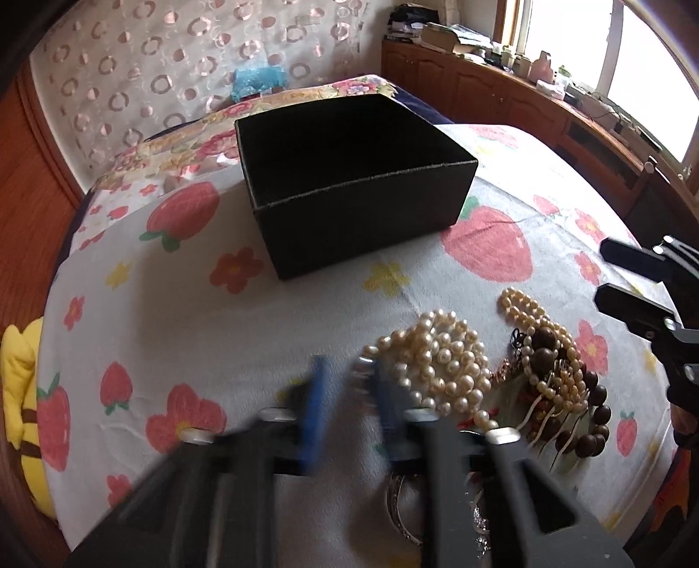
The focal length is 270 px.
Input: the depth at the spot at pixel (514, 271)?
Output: 0.160 m
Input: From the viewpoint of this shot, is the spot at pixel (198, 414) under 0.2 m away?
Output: Yep
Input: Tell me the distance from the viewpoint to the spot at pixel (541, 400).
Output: 0.100 m
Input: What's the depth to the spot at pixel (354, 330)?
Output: 0.140 m
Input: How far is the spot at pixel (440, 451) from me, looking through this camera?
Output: 0.061 m
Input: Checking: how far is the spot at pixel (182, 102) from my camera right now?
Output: 1.177 m
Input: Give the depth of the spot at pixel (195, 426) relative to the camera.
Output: 0.112 m
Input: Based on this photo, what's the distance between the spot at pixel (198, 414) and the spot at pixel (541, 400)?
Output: 0.175 m
